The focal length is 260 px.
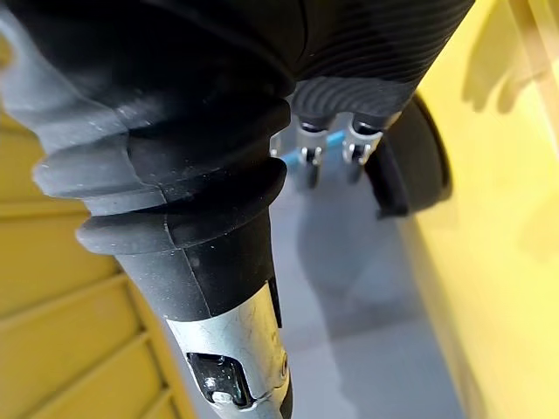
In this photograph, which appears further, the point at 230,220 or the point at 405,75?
the point at 405,75

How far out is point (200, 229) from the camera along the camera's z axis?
0.06 m

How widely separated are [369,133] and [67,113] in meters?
0.15

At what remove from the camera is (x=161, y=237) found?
61 mm

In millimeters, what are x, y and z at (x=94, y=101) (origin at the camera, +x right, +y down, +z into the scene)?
(-31, -20, 45)

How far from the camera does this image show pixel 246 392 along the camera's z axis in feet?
0.33

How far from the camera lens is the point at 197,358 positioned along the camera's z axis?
0.294 ft

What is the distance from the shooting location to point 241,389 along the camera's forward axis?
98 millimetres

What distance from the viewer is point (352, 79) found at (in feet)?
0.29

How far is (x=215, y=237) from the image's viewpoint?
66mm

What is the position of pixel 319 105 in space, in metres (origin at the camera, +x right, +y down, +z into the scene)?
(0.018, -0.044, 0.101)

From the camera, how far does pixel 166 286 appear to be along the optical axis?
0.244 ft

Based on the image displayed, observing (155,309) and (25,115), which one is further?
(155,309)

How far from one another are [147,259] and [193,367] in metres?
0.05

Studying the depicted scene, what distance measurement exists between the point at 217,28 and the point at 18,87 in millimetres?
36

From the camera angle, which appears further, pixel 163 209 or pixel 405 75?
pixel 405 75

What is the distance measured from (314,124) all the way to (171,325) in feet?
0.40

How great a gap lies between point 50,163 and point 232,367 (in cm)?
8.1

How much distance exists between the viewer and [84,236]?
2.58 inches

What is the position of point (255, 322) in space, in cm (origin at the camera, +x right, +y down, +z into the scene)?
(-0.6, 3.5, 9.0)

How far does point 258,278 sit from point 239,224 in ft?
0.08
